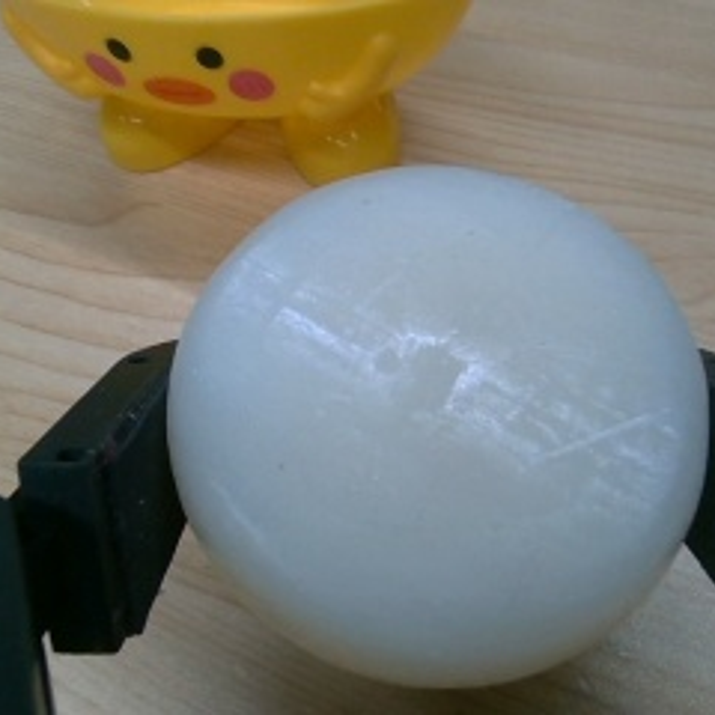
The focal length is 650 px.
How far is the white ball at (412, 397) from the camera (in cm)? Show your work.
Physical span ≈ 6.0 cm
Opposite edges: (251, 236), (626, 611)
Span in the image = √((626 - 251)² + (611 - 236)²) = 530 px
Depth = focal length · physical span / span in the image = 650 · 6.0 / 530 = 7.4 cm
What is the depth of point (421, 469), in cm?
6.8
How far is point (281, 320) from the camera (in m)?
0.074
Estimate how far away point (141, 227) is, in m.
0.177
